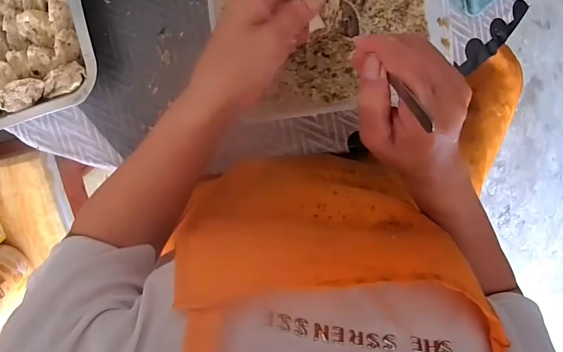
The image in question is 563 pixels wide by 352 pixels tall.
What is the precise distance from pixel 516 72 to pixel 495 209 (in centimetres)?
83.5

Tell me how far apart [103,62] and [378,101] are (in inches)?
11.37

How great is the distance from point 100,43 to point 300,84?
0.21m

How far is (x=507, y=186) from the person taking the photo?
3.907 feet

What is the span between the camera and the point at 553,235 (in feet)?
4.08

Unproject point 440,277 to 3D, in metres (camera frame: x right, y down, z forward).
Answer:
(0.090, 0.058, 0.213)

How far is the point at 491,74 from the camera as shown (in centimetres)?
51.3

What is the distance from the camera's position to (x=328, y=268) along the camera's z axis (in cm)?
22.5

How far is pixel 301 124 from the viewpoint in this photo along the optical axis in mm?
419

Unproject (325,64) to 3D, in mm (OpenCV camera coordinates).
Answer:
(41, -100, 358)

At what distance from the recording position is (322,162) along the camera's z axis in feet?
1.31

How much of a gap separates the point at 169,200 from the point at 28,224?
43.9 cm

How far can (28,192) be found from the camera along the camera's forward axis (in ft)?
1.86

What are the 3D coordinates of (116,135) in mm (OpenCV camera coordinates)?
(-177, -42, 410)

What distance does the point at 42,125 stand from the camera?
39.9 centimetres

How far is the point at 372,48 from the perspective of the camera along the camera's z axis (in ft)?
0.77

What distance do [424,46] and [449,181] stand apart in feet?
0.37
